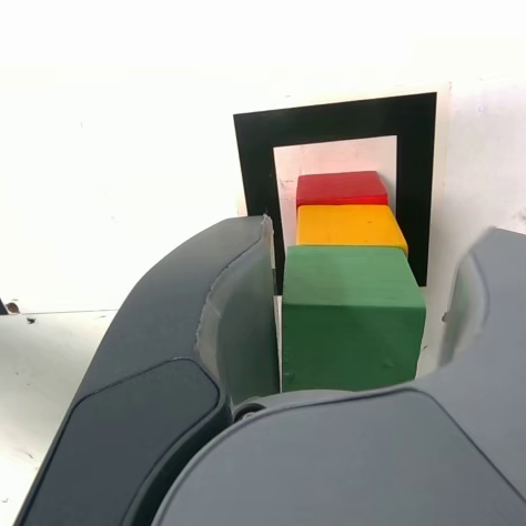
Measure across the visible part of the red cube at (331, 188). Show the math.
Real span ≈ 4.0 cm
Endpoints: (297, 190), (384, 187)
Span in the image = √((384 − 297)² + (190 − 187)²) = 87 px
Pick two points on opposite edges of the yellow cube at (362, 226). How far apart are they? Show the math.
Real span ≈ 4.0 cm
Endpoints: (298, 221), (399, 230)
Span in the image = √((399 − 298)² + (230 − 221)²) = 101 px
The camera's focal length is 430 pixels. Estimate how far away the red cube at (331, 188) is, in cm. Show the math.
Distance from the camera = focal length × real span / span in the image = 430 × 4.0 / 87 = 19.8 cm
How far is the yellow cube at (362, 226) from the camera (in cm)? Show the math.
Distance from the camera = focal length × real span / span in the image = 430 × 4.0 / 101 = 17.0 cm
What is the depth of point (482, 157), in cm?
21.3
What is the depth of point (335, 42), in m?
0.195
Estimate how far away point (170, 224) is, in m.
0.244
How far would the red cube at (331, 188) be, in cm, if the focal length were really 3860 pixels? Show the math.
Distance from the camera = focal length × real span / span in the image = 3860 × 4.0 / 87 = 177.5 cm
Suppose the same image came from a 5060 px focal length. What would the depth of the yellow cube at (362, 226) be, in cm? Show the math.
Distance from the camera = focal length × real span / span in the image = 5060 × 4.0 / 101 = 200.4 cm
